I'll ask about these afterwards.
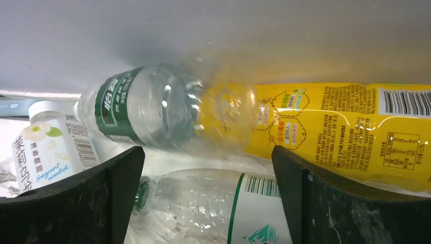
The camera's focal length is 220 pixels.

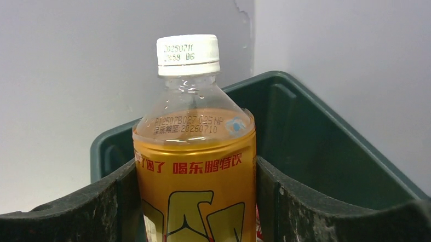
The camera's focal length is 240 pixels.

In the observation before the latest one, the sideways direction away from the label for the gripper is right.
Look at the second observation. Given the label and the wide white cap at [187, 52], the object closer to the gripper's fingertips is the label.
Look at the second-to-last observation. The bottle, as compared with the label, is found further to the right in the image.
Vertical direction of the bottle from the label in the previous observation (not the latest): down
